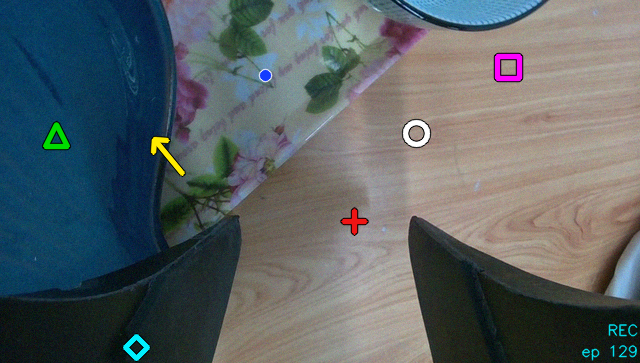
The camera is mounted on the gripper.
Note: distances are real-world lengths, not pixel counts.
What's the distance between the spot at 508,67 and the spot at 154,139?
185 mm
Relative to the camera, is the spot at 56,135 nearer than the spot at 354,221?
yes
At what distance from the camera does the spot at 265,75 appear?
135 mm
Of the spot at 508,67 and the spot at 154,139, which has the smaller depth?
the spot at 154,139
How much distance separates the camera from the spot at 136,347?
68 mm
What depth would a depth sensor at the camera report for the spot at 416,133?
172 mm
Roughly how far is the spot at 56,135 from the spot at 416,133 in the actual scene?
156 mm
